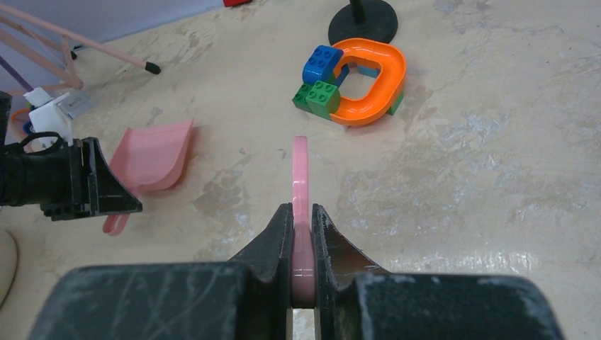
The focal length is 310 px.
1. Q: distance between pixel column 110, row 185 and pixel column 376, row 37 (cm)? A rough figure will do. Tell me briefly.
43 centimeters or so.
2. Q: distance between pixel column 533, row 139 and pixel column 52, row 165 (cm)? A rough figure will do. Tell me briefly.
55 centimeters or so.
3. Q: distance between pixel column 461, row 241 and pixel column 124, row 86 (cm)? A rough figure will do. Tell me briefly.
70 centimeters or so.
4. How much further away from here is pixel column 376, row 37 than pixel column 52, row 165 (cm)? A rough figure will do. Tell me briefly.
11 centimeters, approximately.
5. Where along the depth axis is pixel column 461, row 241, counting from the camera (cm)? A rough figure will do. Tell me briefly.
About 33 centimeters.
